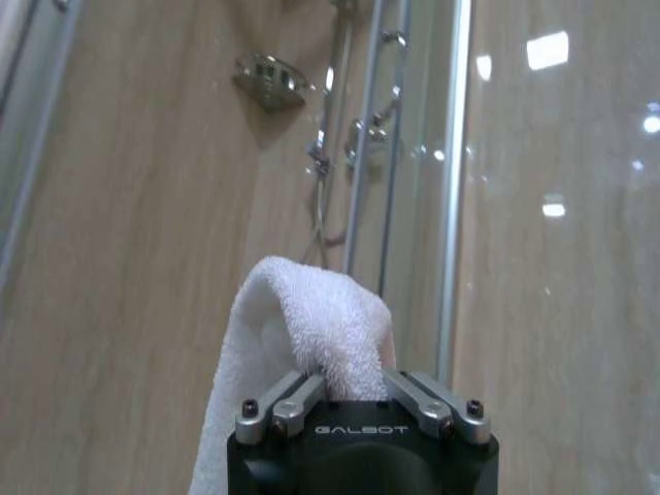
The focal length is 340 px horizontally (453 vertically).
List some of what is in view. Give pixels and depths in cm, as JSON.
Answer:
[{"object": "towel", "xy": [309, 341], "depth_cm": 17.5}]

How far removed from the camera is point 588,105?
0.821 metres

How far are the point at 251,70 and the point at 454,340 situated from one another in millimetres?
1147

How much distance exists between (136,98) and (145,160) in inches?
5.77

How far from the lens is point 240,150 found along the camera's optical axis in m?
1.403

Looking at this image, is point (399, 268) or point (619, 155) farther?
point (399, 268)

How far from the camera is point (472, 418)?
0.417ft

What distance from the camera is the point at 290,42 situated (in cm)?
153.0

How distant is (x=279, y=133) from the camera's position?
146.5 centimetres

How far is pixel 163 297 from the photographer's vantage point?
1.137 meters

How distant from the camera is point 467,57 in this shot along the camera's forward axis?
103.2cm

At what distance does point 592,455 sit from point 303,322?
2.555 ft

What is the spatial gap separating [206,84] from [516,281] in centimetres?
116.5

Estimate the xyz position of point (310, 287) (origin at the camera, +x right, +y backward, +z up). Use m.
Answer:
(-0.014, -0.195, -0.015)

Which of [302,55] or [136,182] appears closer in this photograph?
[136,182]

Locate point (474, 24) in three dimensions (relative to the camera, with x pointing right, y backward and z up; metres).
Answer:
(0.434, -1.043, 0.535)

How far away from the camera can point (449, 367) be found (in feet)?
2.782

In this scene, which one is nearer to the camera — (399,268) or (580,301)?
(580,301)
